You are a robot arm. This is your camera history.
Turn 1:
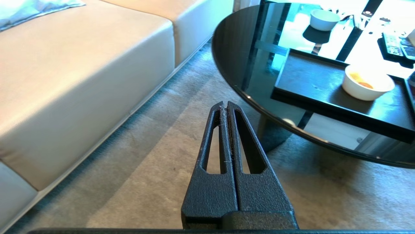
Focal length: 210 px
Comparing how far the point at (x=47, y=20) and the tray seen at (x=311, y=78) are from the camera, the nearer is the tray seen at (x=311, y=78).
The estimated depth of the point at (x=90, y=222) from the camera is 72 cm.
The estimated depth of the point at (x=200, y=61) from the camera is 141 cm.
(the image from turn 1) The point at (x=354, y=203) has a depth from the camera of 81 cm.
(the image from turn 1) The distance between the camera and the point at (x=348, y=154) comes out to 46 cm.
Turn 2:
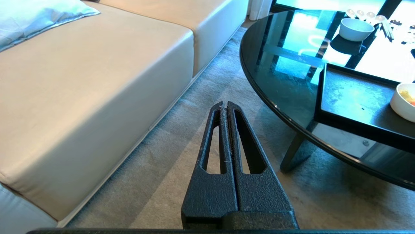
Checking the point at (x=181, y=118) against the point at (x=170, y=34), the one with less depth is the point at (x=170, y=34).
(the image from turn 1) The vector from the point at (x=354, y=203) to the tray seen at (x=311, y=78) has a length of 55 cm.
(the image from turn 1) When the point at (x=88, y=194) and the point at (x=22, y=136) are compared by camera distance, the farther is the point at (x=88, y=194).
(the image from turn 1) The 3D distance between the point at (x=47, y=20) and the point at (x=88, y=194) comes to 68 cm.
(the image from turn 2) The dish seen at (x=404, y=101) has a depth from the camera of 50 cm.
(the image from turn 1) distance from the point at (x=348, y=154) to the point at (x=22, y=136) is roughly 76 cm
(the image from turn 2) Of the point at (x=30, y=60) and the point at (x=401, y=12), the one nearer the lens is the point at (x=30, y=60).
